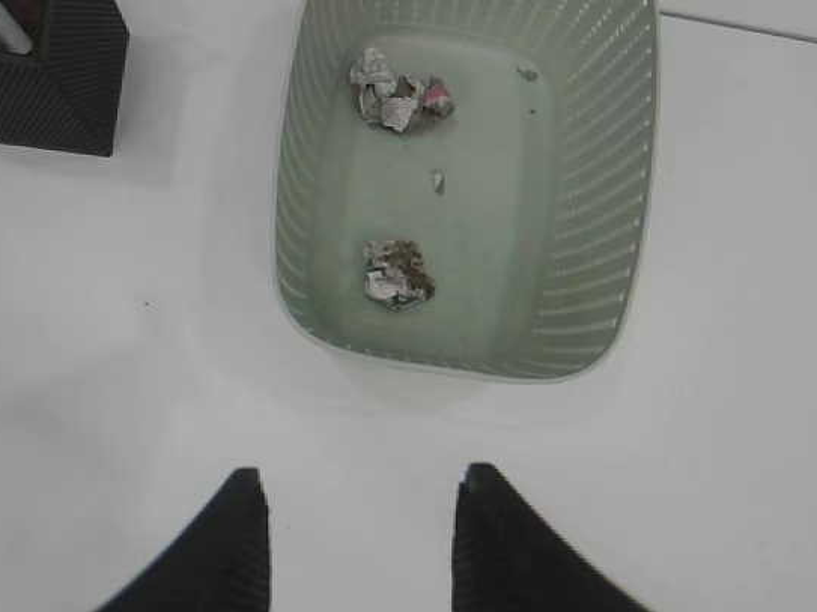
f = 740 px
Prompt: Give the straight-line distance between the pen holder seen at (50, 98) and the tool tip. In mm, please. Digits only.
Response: 272

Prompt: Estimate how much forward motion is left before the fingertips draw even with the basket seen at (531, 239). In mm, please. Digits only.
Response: 283

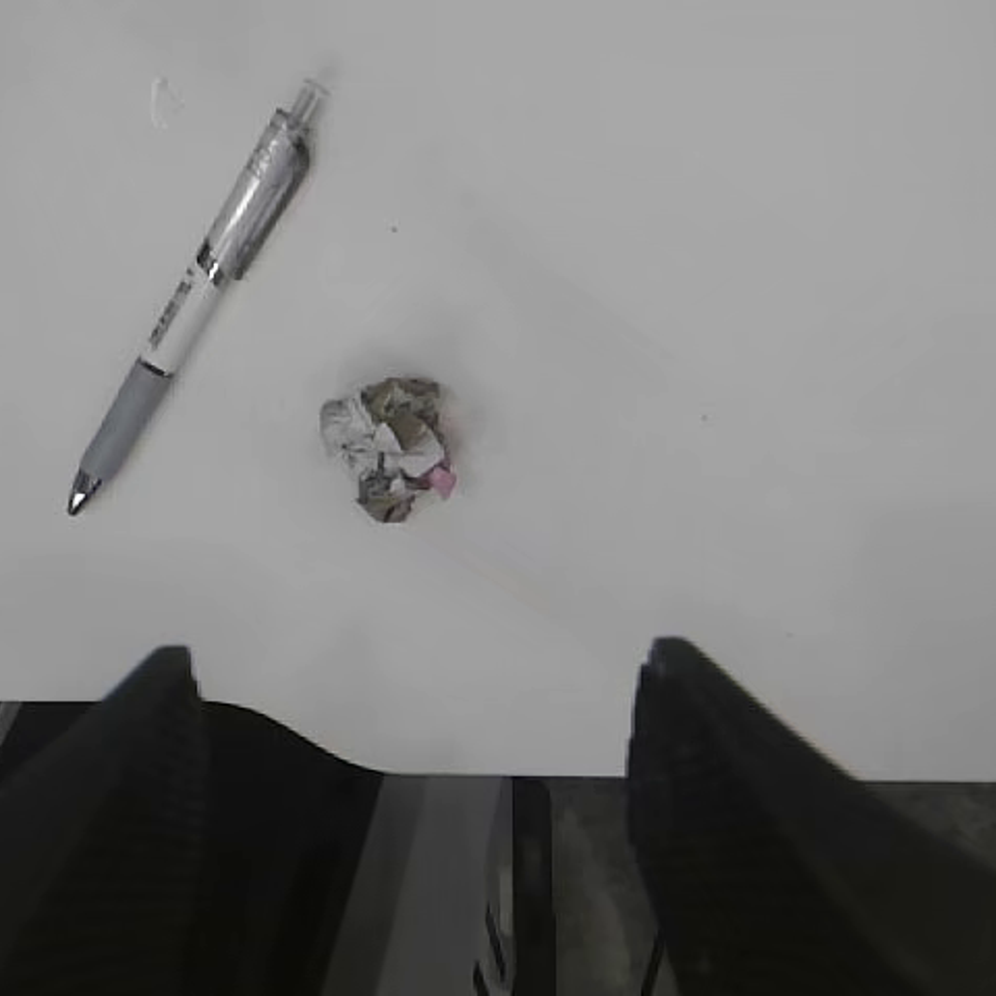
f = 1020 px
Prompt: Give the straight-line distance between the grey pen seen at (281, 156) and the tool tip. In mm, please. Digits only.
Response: 208

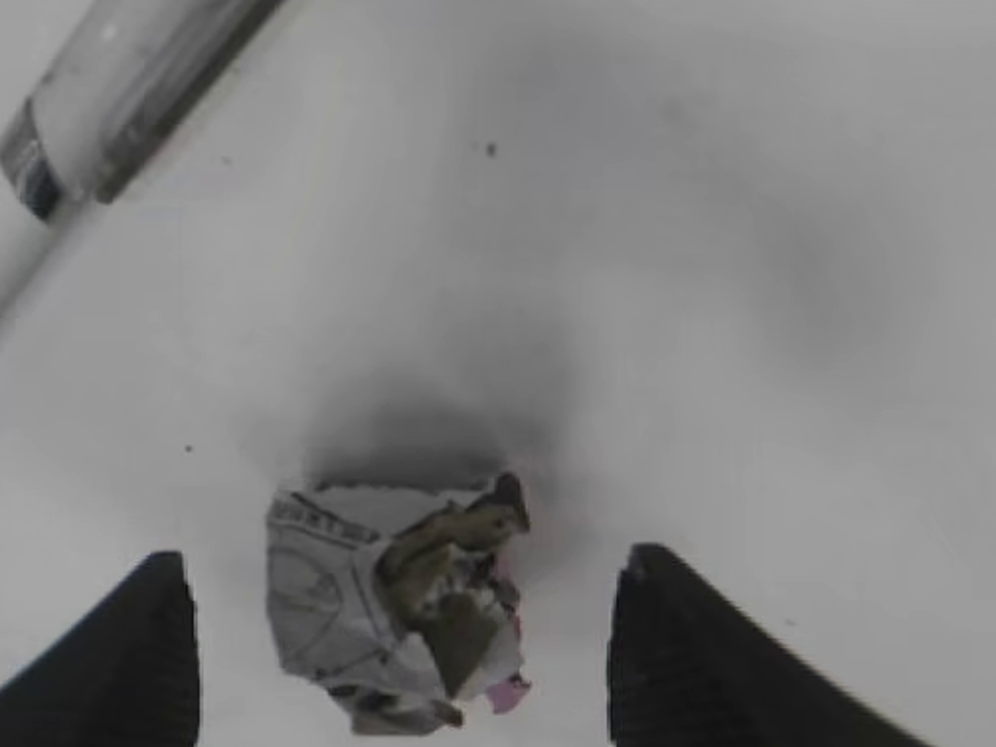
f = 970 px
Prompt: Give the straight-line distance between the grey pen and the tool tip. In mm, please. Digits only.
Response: 71

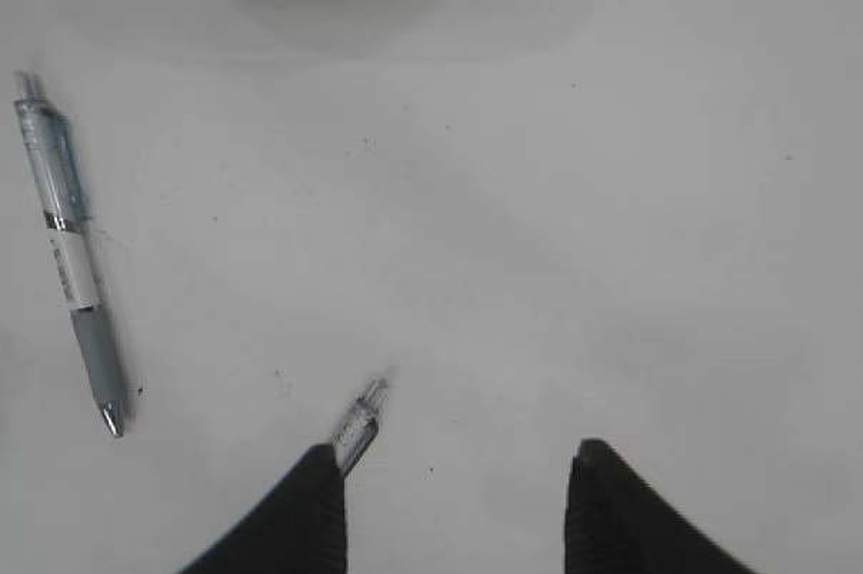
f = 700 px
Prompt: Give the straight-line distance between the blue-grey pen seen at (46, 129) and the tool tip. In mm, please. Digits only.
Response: 245

